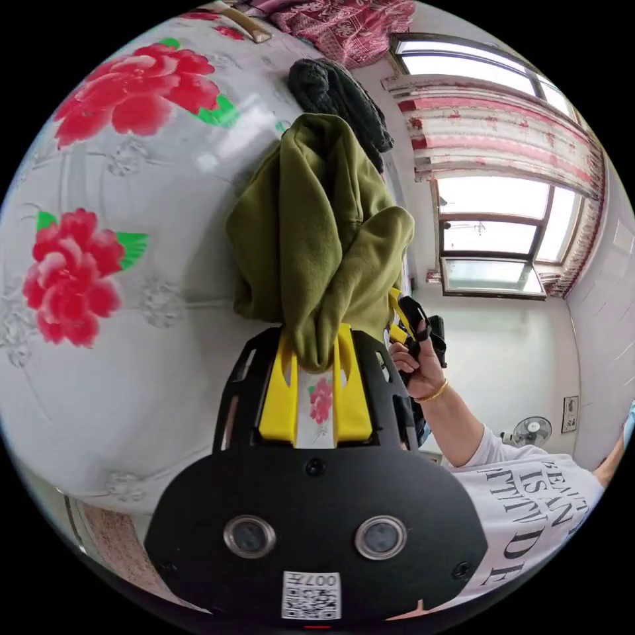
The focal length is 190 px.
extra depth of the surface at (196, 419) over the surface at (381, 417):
4.3 centimetres.
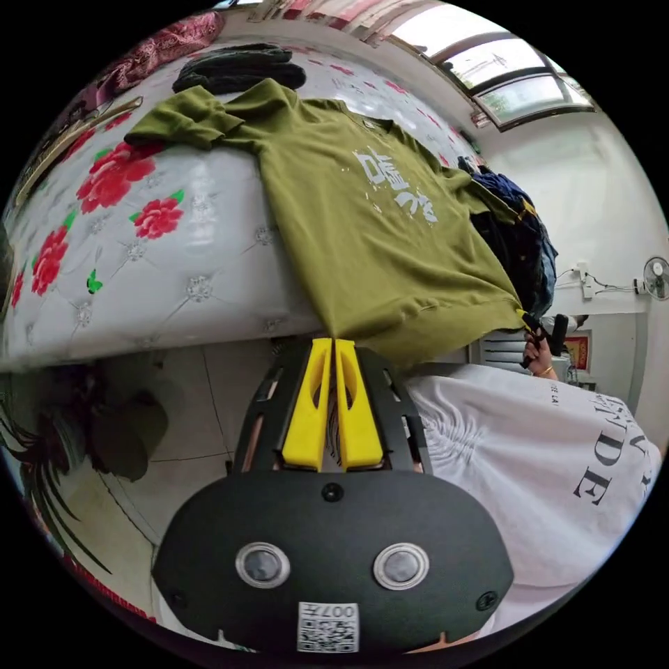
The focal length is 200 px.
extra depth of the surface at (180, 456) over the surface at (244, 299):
46.1 centimetres.
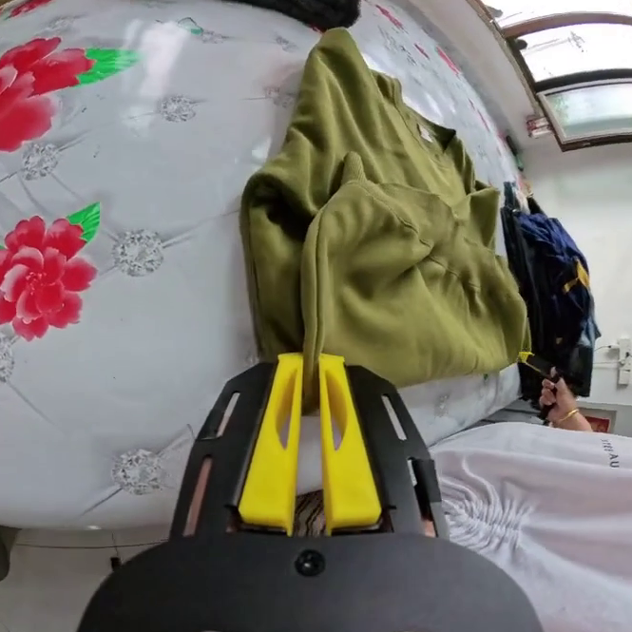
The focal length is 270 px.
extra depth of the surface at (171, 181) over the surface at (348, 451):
9.1 centimetres.
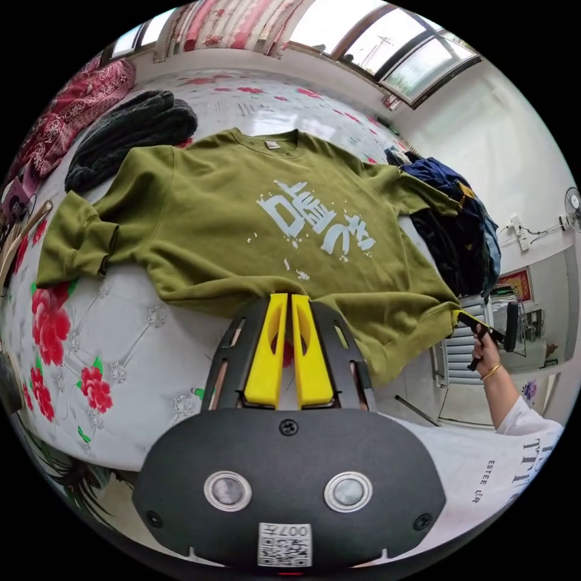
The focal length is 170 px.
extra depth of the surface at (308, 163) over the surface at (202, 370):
16.8 centimetres.
